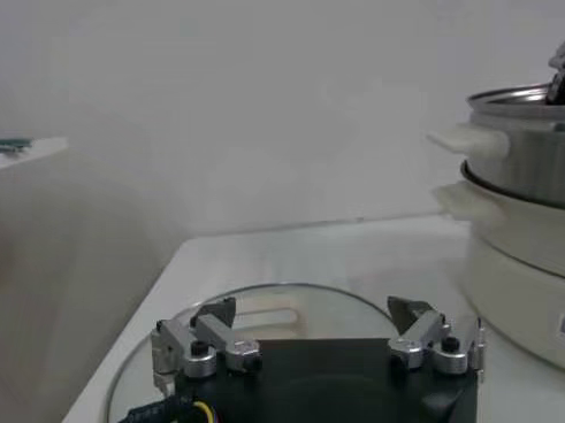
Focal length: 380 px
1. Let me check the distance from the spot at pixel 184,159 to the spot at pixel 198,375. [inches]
21.6 in
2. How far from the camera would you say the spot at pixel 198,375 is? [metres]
0.151 m
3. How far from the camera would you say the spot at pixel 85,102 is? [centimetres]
63.1 cm
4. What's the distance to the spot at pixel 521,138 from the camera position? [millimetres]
279 mm
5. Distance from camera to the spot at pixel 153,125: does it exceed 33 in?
no
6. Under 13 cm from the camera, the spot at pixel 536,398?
no
